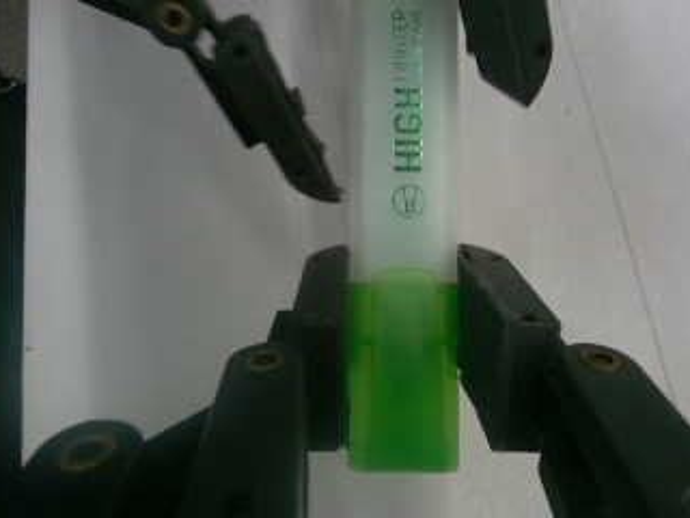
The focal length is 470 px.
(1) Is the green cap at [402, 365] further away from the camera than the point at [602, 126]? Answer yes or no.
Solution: No
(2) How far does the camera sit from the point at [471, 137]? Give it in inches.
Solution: Roughly 6.4 inches
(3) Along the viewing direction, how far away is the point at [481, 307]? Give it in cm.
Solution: Roughly 7.8 centimetres
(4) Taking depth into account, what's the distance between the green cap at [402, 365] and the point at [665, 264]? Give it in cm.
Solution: Roughly 11.9 centimetres
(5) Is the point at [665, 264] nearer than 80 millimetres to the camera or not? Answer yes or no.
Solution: No
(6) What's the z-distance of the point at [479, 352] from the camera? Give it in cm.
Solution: Roughly 7.8 centimetres
